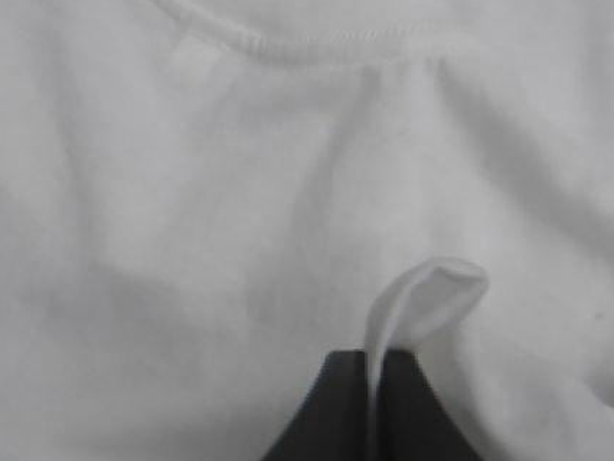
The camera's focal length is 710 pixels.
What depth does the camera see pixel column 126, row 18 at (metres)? Around 0.237 m.
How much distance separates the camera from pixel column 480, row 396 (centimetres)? The depth is 16.7 cm.
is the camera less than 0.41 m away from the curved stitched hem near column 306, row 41 Yes.
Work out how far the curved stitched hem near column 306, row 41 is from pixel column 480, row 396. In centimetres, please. I get 11.8 cm.
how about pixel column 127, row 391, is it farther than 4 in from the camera Yes.
